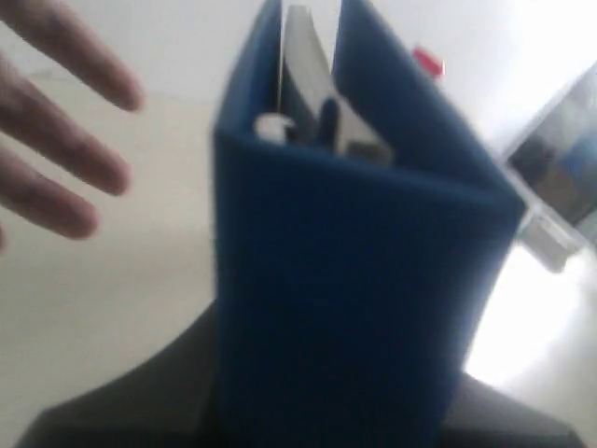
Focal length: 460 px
I'd like to know which is nearer the camera: the spot at pixel [113, 41] or the spot at pixel [145, 326].
The spot at pixel [145, 326].
Does the spot at pixel [463, 85] appear closer to the camera than the spot at pixel [154, 308] in this picture?
No.
Depth to the spot at pixel [201, 143], please. Answer in centimetres.
~58.7cm.
please estimate depth for the spot at pixel [116, 289]
Answer in centimetres.
~33.8cm.
How far apart are the spot at pixel [201, 143] and the spot at pixel [116, 289] in real space, point to point, in centimetres?
~28.6cm.
Determine whether the spot at pixel [201, 128] is positioned at a distance of less than 30cm from the camera.
No.
